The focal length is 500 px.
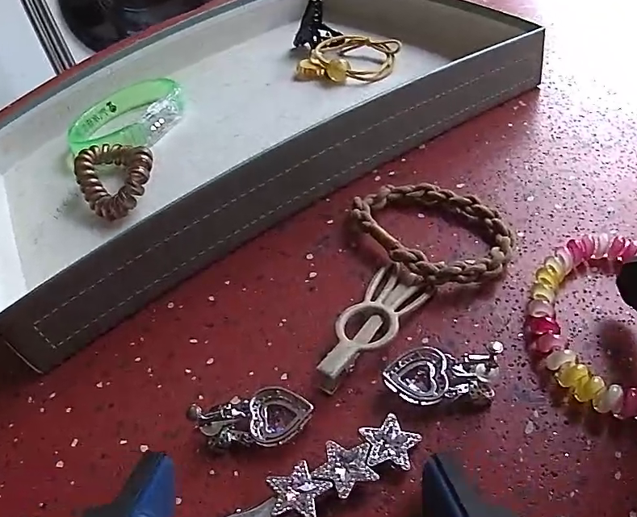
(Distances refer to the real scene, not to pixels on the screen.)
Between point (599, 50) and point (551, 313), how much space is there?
247 mm

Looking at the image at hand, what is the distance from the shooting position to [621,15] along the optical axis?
334 millimetres

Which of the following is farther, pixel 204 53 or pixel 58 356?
pixel 204 53

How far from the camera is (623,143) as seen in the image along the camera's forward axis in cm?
20.8

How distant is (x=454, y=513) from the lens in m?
0.085

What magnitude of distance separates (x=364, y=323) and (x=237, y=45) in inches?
10.68

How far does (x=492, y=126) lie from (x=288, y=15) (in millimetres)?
213

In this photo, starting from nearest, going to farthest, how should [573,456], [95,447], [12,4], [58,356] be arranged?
[573,456] → [95,447] → [58,356] → [12,4]

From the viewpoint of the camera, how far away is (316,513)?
0.118 metres

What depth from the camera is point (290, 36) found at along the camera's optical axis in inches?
13.44

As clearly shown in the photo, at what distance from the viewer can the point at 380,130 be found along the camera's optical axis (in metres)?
0.199

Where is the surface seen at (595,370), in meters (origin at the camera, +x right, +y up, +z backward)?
(0.085, -0.031, -0.133)

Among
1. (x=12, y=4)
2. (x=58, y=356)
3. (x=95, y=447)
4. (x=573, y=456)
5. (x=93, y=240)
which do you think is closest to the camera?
(x=573, y=456)

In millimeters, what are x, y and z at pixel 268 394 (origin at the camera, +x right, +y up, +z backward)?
(-14, -39, -140)

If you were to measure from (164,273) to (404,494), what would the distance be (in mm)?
113

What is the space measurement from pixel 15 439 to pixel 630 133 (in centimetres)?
30.7

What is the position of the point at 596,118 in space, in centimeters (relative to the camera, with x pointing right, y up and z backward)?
(14.4, 7.8, -22.5)

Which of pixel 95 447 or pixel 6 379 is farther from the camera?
pixel 6 379

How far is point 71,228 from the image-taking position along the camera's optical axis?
220 millimetres

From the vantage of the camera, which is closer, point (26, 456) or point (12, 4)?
point (26, 456)

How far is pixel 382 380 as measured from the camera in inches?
5.62

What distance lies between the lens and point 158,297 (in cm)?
18.2
